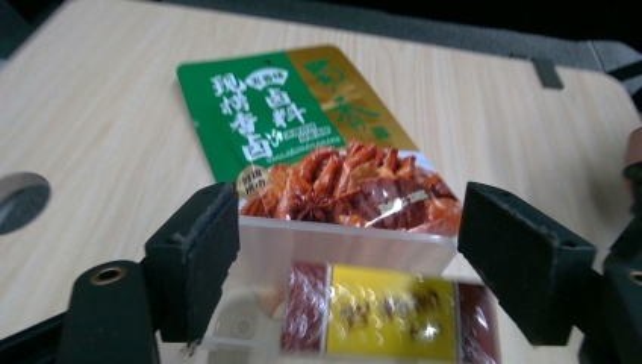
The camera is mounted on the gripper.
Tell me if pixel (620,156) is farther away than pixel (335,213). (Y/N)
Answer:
Y
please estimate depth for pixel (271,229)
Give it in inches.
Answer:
6 inches
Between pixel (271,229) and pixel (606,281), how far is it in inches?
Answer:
5 inches
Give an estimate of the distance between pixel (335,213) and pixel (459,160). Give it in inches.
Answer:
5 inches
